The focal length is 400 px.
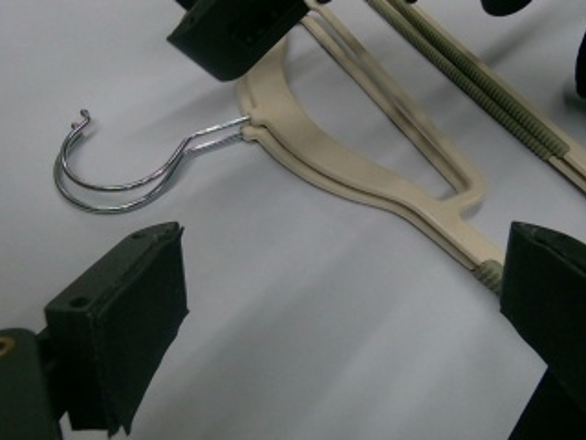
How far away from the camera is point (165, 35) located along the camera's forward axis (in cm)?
21.4

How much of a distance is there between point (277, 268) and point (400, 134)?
9.1 centimetres

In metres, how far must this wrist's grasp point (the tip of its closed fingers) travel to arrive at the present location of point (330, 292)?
0.034

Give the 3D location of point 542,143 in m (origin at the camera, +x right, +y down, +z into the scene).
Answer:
(0.119, -0.036, 0.186)

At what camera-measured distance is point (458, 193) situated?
171 millimetres

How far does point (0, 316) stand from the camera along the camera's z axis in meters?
0.129

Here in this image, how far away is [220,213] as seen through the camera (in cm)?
15.6

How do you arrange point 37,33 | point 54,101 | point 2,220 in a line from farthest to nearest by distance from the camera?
point 37,33 > point 54,101 > point 2,220

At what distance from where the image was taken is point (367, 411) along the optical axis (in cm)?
12.1

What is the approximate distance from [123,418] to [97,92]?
0.166 metres

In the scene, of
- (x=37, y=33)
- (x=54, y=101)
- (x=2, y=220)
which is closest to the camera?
(x=2, y=220)

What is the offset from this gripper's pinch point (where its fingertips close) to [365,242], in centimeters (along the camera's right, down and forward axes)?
(1.6, 0.1, 4.0)

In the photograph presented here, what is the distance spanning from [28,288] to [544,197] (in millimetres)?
207

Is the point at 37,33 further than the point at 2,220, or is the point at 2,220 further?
the point at 37,33

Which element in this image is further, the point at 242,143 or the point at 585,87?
the point at 585,87

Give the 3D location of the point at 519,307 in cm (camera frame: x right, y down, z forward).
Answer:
(5.3, 2.0, 9.1)

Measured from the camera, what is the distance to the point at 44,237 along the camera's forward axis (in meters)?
0.145

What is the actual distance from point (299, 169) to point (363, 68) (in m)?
0.079

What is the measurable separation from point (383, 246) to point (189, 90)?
0.388 feet

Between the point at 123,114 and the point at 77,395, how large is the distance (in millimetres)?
147

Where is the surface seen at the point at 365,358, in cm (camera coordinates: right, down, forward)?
(2.4, 4.5, 13.0)

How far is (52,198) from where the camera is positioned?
15.4 centimetres

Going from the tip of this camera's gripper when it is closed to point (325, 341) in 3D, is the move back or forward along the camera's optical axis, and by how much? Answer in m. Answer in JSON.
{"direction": "forward", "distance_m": 0.018}

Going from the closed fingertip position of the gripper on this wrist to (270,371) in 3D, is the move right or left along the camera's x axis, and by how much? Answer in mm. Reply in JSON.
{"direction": "left", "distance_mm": 20}

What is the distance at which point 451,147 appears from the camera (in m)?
0.179

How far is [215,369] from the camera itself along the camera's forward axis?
0.409 ft

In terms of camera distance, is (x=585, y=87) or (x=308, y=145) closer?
(x=308, y=145)
